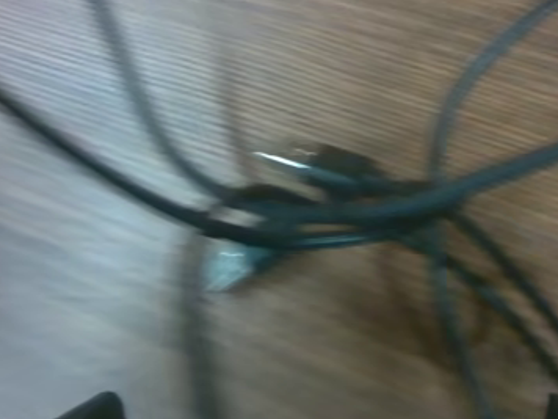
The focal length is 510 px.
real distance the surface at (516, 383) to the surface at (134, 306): 4.7 inches
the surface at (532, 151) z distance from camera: 5.8 inches
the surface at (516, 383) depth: 5.2 inches
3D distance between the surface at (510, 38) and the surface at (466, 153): 1.6 inches
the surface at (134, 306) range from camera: 6.6 inches
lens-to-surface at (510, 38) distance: 6.2 inches
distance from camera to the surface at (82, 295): 6.9 inches
